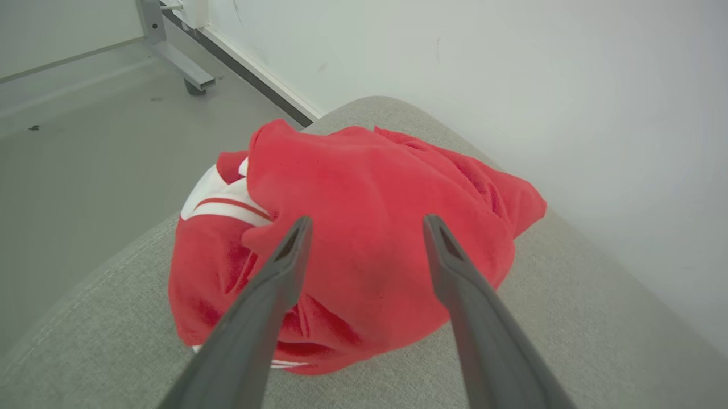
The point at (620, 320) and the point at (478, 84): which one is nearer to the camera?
The point at (620, 320).

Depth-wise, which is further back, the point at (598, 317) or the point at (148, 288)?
The point at (598, 317).

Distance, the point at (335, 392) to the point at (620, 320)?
Around 36.4cm.

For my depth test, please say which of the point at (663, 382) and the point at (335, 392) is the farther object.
The point at (663, 382).

